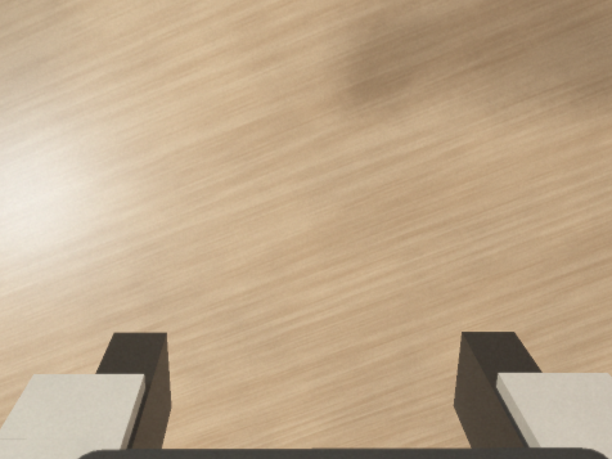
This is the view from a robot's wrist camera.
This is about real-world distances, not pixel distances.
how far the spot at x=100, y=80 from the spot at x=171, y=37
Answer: 3.5 cm.
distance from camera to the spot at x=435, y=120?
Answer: 28.8 cm.
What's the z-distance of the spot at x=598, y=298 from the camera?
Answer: 32.4 cm.
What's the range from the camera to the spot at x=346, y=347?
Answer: 32.4 cm.
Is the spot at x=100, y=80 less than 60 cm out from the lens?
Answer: Yes.
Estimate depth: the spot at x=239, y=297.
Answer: 31.1 cm.
